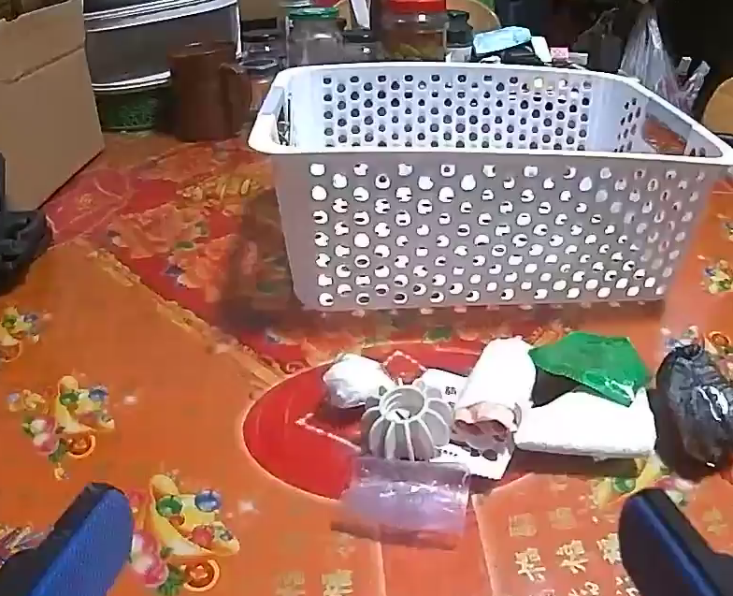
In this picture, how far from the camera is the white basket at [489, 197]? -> Around 311 mm
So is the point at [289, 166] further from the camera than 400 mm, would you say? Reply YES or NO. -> NO
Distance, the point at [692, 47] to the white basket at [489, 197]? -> Around 1043 mm
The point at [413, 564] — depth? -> Around 238 mm
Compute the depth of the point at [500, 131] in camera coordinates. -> Around 492 mm
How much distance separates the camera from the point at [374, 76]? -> Around 463 mm
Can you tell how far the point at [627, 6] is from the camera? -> Around 979 mm
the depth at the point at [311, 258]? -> Around 340 mm
